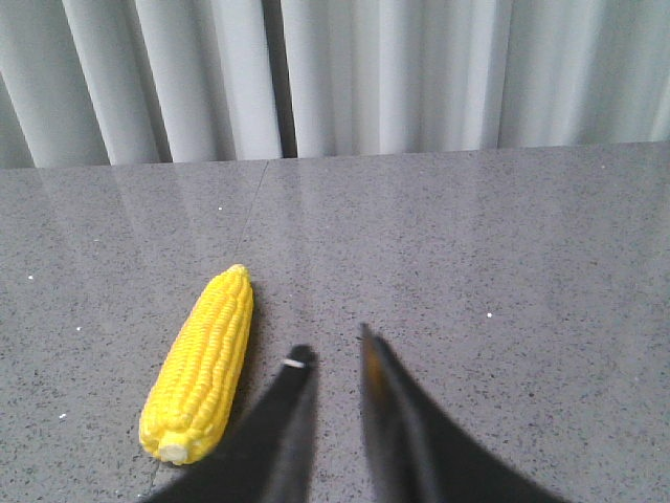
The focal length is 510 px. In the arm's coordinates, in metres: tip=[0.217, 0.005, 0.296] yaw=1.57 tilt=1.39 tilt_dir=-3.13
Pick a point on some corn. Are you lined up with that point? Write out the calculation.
Corn: pixel (186, 408)
Spot straight below the gripper: below the picture
Gap right in the picture ≈ -0.102 m
Gap up in the picture ≈ 0.123 m
Picture right, in the arm's axes = (cos(yaw), sin(yaw)) = (cos(1.57), sin(1.57)) = (0.001, 1.000)
Picture up, in the arm's axes = (-sin(yaw), cos(yaw)) = (-1.000, 0.001)
Move = gap right × picture right + gap up × picture up = -0.102 × (0.001, 1.000) + 0.123 × (-1.000, 0.001) = (-0.123, -0.102) m
Target = tip + move = (0.217, 0.005) + (-0.123, -0.102) = (0.094, -0.097) m
Length of the move = √((-0.123)² + (-0.102)²) = 0.160 m
Lined up (within 0.02 m)? 0.160 ≥ 0.02, so no
